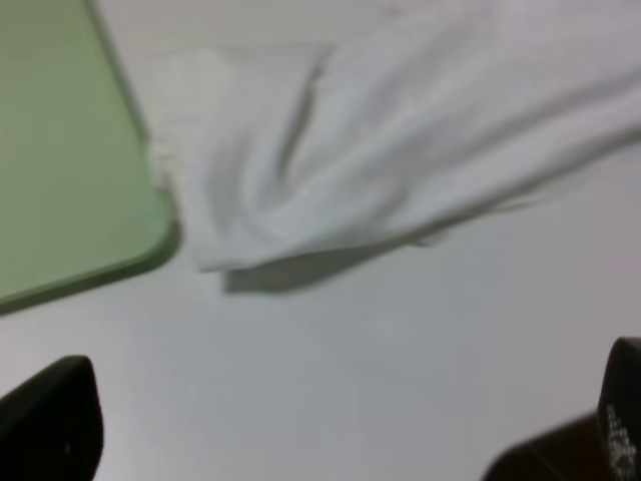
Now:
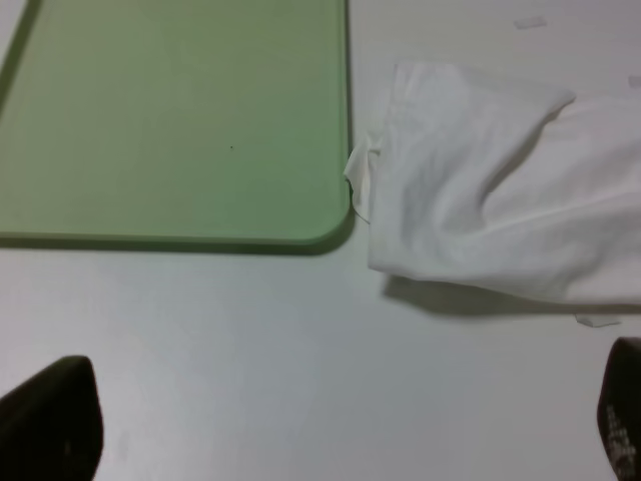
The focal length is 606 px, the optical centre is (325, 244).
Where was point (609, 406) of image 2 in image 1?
on the gripper
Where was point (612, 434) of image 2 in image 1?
on the gripper
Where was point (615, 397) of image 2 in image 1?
on the gripper
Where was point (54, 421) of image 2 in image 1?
on the gripper
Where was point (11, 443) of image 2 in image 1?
on the gripper
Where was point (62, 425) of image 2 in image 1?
on the gripper
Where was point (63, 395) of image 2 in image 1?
on the gripper
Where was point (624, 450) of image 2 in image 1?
on the gripper
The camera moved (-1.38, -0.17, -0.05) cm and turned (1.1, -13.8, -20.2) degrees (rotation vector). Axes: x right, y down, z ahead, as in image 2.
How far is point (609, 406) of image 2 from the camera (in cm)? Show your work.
Match in image 1: it moves with the camera, so can't triangulate
Estimated depth ~ 12.0 cm
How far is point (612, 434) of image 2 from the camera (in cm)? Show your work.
Match in image 1: it moves with the camera, so can't triangulate
Estimated depth ~ 11.9 cm
